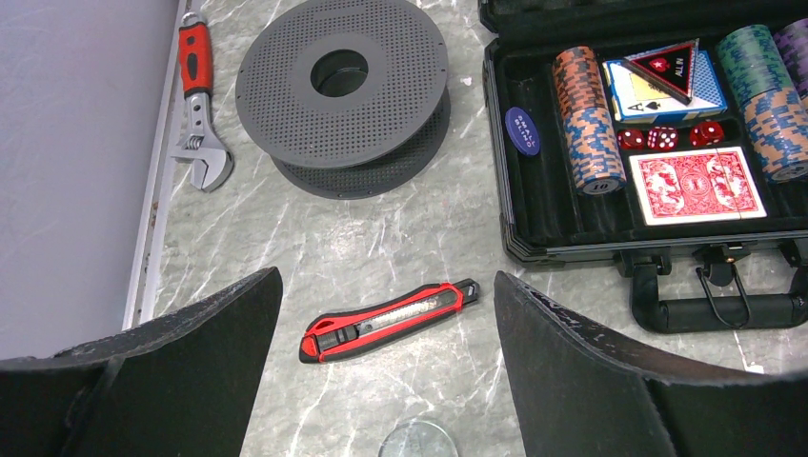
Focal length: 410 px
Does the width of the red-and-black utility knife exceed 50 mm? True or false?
False
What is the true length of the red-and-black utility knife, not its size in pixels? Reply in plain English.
Best guess, 155 mm.
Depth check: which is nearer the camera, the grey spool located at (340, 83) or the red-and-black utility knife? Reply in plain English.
The red-and-black utility knife, it seems.
